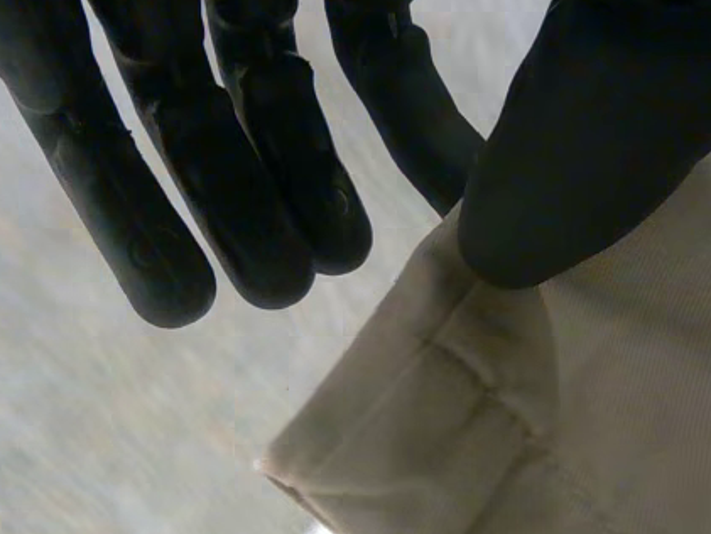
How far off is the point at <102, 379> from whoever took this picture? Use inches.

25.4

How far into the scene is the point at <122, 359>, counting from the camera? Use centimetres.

64.8

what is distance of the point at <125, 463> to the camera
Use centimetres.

65.4

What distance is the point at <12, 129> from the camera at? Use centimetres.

61.4

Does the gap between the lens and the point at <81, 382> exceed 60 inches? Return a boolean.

false

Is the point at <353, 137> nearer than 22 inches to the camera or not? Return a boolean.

false

